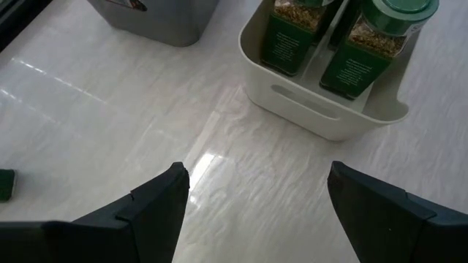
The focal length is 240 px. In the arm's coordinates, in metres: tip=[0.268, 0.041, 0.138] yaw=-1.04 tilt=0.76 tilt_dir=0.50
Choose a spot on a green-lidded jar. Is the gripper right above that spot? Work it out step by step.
Green-lidded jar: at (390, 19)
Going straight down, the gripper lands at: (243, 206)
Error right in the image: about 0.093 m
Error up in the image: about 0.104 m
Image right, in the arm's axes = (cos(yaw), sin(yaw)) = (cos(-1.04), sin(-1.04)) = (0.506, -0.862)
Image up, in the arm's axes = (-sin(yaw), cos(yaw)) = (0.862, 0.506)
Move = error right * image right + error up * image up = 0.093 * (0.506, -0.862) + 0.104 * (0.862, 0.506) = (0.137, -0.028) m
Goal = tip + move = (0.268, 0.041) + (0.137, -0.028) = (0.405, 0.013) m
Distance to move = sqrt(0.137^2 + (-0.028)^2) = 0.140 m
Lined up (within 0.02 m)? 0.140 >= 0.02, so no
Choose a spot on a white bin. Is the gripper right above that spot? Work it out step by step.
White bin: at (317, 112)
Going straight down, the gripper lands at: (243, 206)
Error right in the image: about 0.060 m
Error up in the image: about 0.069 m
Image right, in the arm's axes = (cos(yaw), sin(yaw)) = (cos(-1.04), sin(-1.04)) = (0.506, -0.862)
Image up, in the arm's axes = (-sin(yaw), cos(yaw)) = (0.862, 0.506)
Move = error right * image right + error up * image up = 0.060 * (0.506, -0.862) + 0.069 * (0.862, 0.506) = (0.090, -0.017) m
Goal = tip + move = (0.268, 0.041) + (0.090, -0.017) = (0.358, 0.024) m
Distance to move = sqrt(0.090^2 + (-0.017)^2) = 0.092 m
Lined up (within 0.02 m)? 0.092 >= 0.02, so no
